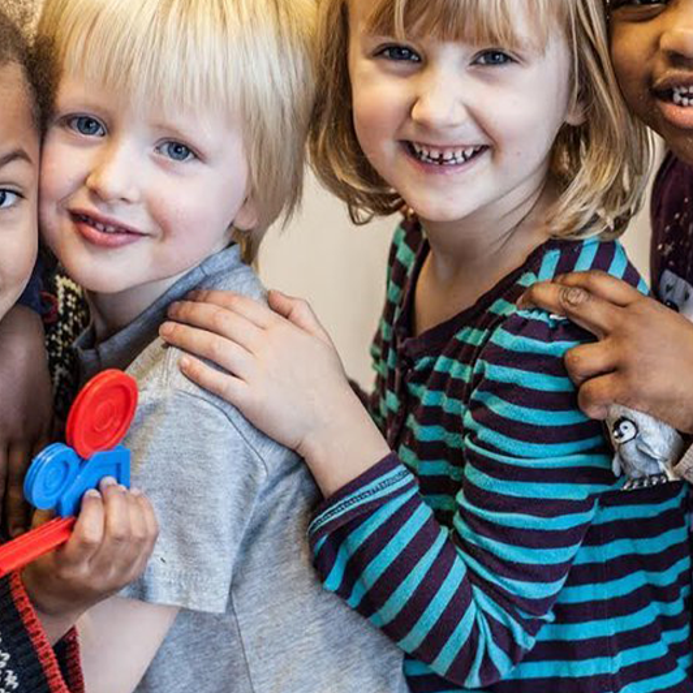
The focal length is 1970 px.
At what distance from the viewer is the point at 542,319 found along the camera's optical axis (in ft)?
3.74

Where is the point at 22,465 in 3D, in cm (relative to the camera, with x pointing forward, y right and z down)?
(116, -19, 7)

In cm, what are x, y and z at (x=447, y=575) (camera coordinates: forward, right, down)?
(112, 6, 13)

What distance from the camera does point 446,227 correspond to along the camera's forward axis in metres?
1.23

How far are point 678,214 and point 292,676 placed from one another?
39 centimetres

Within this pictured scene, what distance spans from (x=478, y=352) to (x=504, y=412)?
0.17 ft

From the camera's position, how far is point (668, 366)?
44.2 inches

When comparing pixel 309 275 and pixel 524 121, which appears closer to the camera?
pixel 524 121

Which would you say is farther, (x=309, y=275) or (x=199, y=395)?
(x=309, y=275)

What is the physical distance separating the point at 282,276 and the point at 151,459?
0.71m

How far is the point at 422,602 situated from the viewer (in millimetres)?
1124

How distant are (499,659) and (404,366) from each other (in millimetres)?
215

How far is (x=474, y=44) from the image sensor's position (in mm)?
1155

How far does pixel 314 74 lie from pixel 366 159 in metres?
0.07

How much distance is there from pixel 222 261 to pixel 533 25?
234mm

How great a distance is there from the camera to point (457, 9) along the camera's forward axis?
1.15m

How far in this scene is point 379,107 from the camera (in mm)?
1170

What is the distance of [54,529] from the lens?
1.02 meters

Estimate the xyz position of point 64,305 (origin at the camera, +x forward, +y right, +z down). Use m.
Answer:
(1.30, -0.19, -0.03)

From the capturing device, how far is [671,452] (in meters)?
1.14
